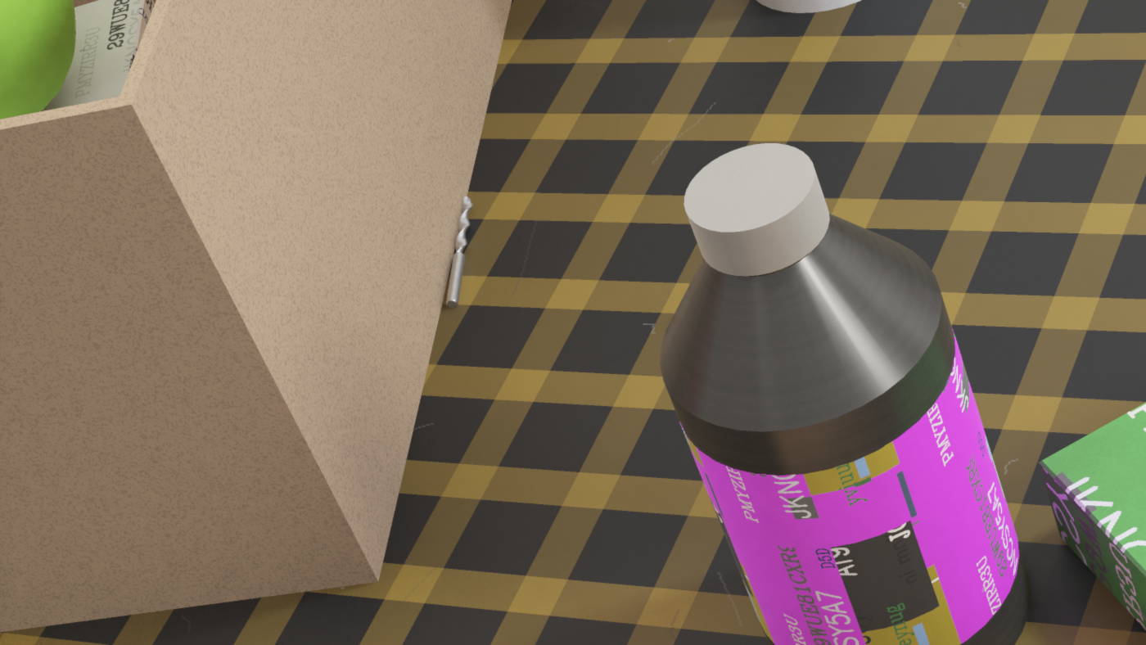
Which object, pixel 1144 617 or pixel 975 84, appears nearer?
pixel 1144 617

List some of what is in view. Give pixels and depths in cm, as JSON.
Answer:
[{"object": "bottle", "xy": [836, 421], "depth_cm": 63.7}]

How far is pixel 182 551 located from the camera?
0.79 meters

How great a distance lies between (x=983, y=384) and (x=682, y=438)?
0.09 m

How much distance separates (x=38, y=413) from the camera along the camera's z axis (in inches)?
30.04

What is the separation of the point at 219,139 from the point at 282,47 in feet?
0.19

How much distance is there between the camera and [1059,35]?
879 millimetres

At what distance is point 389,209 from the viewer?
2.770ft

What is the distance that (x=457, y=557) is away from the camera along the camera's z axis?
0.79 meters

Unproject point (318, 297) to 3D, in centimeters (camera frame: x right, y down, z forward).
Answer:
(-6.9, -0.7, 78.1)

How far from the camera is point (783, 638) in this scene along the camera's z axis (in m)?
0.70

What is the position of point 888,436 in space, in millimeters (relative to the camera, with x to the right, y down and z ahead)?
(71, 26, 645)

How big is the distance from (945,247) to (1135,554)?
16.8 centimetres

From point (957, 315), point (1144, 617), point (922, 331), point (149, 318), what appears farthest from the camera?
point (957, 315)

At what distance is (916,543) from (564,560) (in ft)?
0.45

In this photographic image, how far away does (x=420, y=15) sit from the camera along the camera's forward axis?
2.943 ft

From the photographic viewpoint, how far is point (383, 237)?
2.743 feet

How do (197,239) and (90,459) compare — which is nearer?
(197,239)
